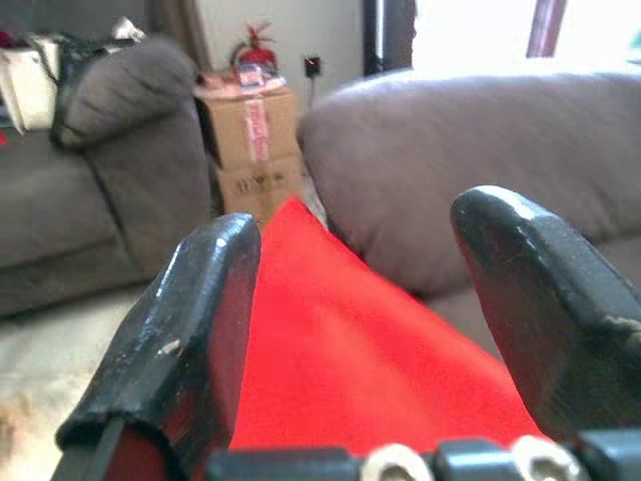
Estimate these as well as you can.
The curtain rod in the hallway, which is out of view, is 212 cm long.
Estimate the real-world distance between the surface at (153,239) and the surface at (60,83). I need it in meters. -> roughly 0.385 m
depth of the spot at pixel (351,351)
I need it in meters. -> roughly 0.264 m
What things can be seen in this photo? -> Black gripper fingers, red cloth-like item, grey sofas, cardboard boxes, fire extinguisher, window
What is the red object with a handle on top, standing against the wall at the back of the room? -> It looks like a small fire extinguisher.
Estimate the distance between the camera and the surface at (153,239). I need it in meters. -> roughly 0.937 m
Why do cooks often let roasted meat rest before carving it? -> Resting helps the meat keep more of its juices when it is cut.
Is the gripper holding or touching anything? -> A bright red cloth-like item is between the gripper's fingers, but it isn't clear whether they are touching it.
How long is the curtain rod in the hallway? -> 212 cm
